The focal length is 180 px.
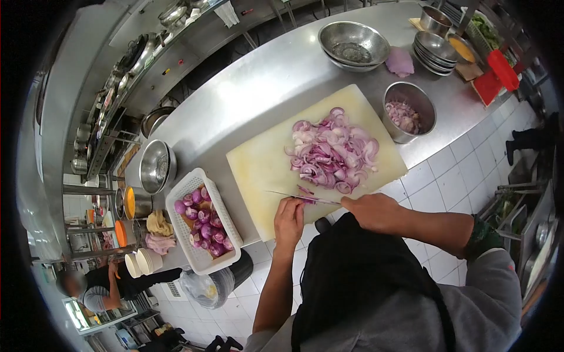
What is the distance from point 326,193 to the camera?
0.470 metres

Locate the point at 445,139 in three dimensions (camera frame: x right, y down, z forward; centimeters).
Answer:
(50.3, -12.7, 43.1)

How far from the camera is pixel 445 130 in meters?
0.429

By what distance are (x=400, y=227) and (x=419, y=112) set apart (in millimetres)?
390

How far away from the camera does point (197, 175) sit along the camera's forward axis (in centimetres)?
53.2

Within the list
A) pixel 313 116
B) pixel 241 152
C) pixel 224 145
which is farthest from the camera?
pixel 224 145

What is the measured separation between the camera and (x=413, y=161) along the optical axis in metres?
0.448

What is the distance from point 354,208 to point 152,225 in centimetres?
85.5

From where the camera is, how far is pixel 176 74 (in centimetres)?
137.9

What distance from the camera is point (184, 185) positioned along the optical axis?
562 mm

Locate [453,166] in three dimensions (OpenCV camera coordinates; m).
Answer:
(1.540, -0.112, 1.221)

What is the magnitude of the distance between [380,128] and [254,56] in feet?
1.896

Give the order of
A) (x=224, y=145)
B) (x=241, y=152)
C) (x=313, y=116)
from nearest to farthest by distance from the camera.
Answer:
(x=313, y=116) → (x=241, y=152) → (x=224, y=145)

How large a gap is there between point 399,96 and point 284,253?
55.8cm

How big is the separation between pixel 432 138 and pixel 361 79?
0.313m

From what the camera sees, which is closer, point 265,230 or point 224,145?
point 265,230

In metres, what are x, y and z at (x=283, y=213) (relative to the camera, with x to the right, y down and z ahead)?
(-0.024, 0.085, 0.429)

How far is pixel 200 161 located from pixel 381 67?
2.513 feet

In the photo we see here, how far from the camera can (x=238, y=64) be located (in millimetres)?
640

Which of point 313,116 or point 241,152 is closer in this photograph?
point 313,116

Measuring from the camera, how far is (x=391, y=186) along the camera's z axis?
1.274 m

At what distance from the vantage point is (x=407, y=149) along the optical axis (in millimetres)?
463
